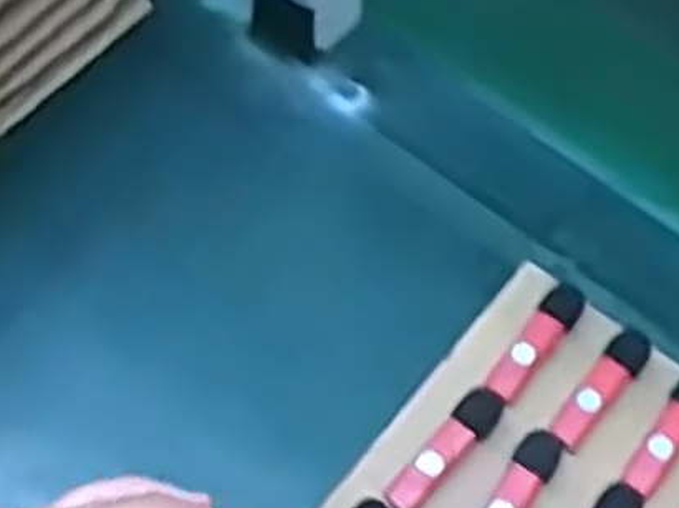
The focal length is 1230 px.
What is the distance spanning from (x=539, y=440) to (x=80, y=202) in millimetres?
266

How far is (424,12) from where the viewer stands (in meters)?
0.65

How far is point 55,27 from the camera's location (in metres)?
0.63

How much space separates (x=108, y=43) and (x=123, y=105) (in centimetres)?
3.5

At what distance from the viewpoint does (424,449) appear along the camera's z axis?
21.45 inches

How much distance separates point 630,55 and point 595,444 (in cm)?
26.1

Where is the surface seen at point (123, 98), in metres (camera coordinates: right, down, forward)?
(-0.114, -0.083, 0.662)

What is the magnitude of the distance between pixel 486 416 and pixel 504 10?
0.25m

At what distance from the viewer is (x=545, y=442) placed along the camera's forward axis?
0.54 m

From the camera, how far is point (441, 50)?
2.072 ft

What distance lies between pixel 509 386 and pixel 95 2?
0.29 m

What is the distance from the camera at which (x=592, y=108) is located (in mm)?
649

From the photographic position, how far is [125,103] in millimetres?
661

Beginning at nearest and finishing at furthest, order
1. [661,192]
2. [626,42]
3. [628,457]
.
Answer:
[628,457] < [661,192] < [626,42]

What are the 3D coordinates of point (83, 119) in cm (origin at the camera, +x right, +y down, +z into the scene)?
(-13.3, -7.1, 65.7)

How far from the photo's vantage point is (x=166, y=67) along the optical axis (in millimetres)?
667

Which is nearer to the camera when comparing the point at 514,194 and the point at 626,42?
the point at 514,194

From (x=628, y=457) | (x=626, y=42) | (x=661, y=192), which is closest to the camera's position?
(x=628, y=457)

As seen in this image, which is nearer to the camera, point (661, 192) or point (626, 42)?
point (661, 192)

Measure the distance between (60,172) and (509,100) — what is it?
234mm

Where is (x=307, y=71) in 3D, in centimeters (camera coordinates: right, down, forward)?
(-1.7, -9.7, 65.4)

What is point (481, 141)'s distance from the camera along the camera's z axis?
626mm

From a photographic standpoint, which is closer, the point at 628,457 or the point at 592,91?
the point at 628,457
